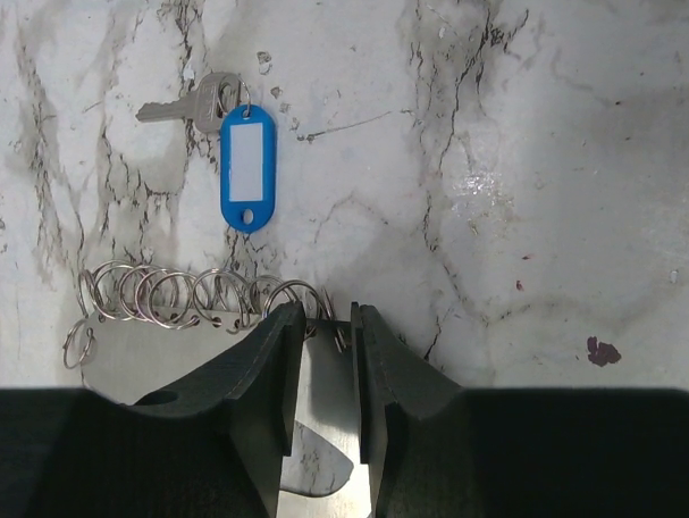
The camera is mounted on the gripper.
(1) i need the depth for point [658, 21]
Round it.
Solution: Along the camera's viewing axis, point [658, 21] is 0.13 m out.
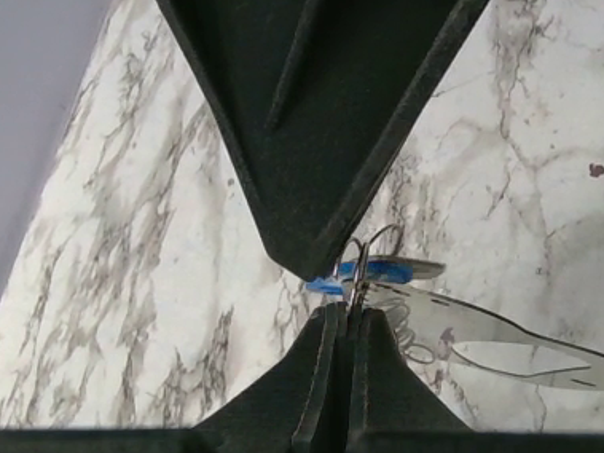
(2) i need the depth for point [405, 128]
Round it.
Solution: Along the camera's viewing axis, point [405, 128] is 0.11 m out.
